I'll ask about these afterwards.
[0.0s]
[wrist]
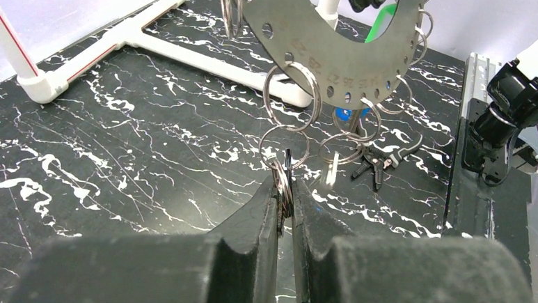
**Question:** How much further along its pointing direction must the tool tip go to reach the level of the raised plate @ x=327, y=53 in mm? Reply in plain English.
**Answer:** Around 11 millimetres to go.

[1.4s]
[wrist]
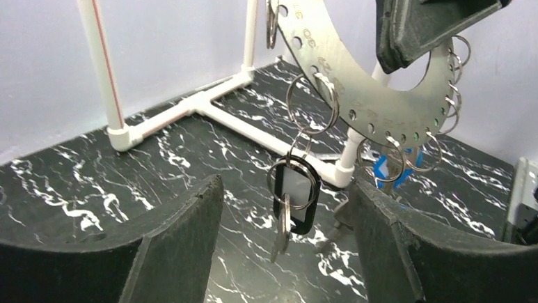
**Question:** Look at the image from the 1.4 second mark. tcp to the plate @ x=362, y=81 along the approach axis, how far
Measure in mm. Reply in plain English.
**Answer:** 15 millimetres.

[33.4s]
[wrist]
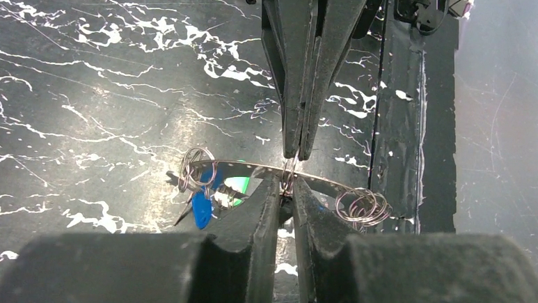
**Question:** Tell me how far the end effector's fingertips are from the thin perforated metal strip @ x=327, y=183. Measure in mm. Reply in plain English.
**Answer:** The gap is 190 millimetres.

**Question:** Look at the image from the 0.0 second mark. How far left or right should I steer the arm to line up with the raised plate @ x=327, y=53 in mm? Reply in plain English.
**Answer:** Best guess: 16 millimetres to the right.

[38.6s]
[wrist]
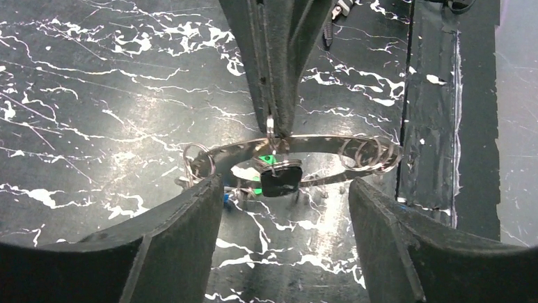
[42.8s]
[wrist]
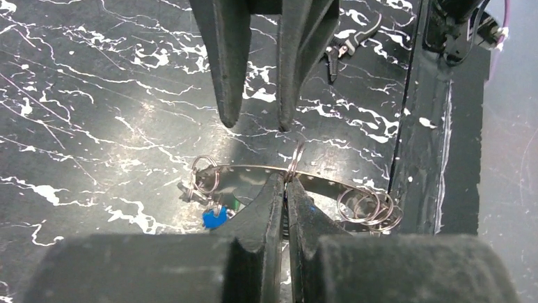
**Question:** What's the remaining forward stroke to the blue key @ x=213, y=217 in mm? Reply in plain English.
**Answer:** Roughly 60 millimetres.

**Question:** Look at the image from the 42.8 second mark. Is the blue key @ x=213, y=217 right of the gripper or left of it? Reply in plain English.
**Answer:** Left, as far as I can tell.

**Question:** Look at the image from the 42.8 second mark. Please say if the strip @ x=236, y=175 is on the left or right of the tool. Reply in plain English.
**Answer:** Left, as far as I can tell.

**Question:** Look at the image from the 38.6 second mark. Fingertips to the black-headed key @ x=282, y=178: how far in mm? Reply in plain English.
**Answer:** 6 millimetres from the fingertips.

